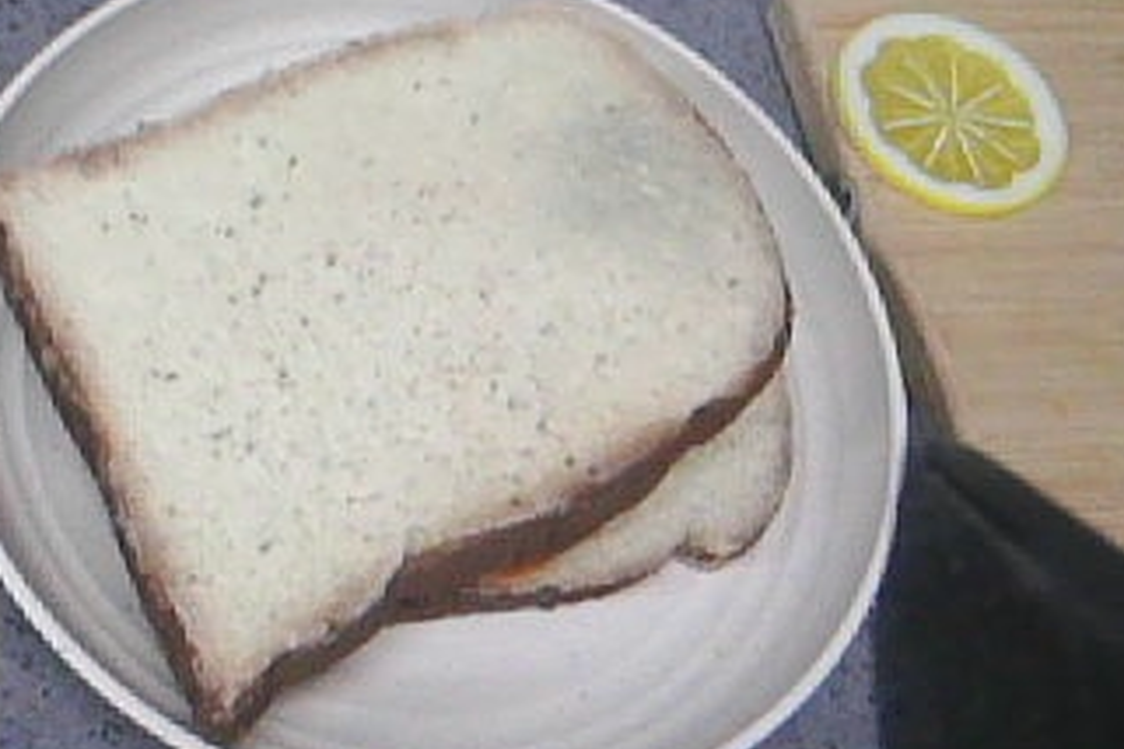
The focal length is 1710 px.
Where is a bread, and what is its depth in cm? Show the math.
Location: (390, 316)
Edges: (93, 466), (739, 170)
Apparent size = sqrt((739 - 93)^2 + (466 - 170)^2) = 711 px
Real size ≈ 13.8 cm
Distance from the camera = focal length * real size / apparent size = 1710 * 13.8 / 711 = 33.2 cm
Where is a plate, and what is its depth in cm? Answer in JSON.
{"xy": [576, 712], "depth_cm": 32.3}
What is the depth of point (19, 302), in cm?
31.1
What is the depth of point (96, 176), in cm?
32.4
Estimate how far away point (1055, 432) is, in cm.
37.3
